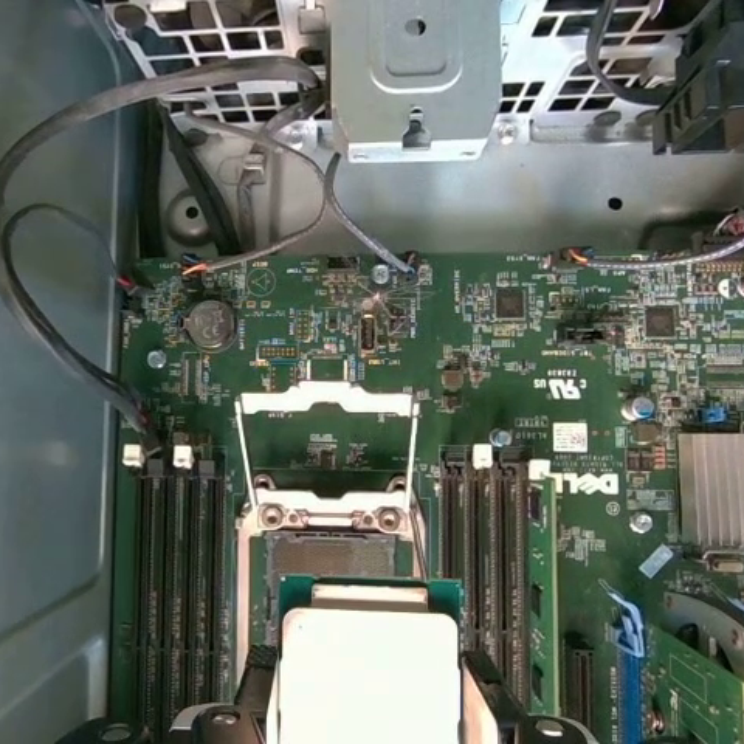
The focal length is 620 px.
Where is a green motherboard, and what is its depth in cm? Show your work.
Location: (585, 375)
Edge pixels: (116, 489), (680, 502)
Size in pixels = √((680 − 116)² + (502 − 489)²) = 564 px
Real size ≈ 22.5 cm
Distance from the camera = focal length × real size / size in pixels = 620 × 22.5 / 564 = 24.7 cm
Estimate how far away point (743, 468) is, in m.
0.225
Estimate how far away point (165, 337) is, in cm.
26.3
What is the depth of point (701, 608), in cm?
19.5
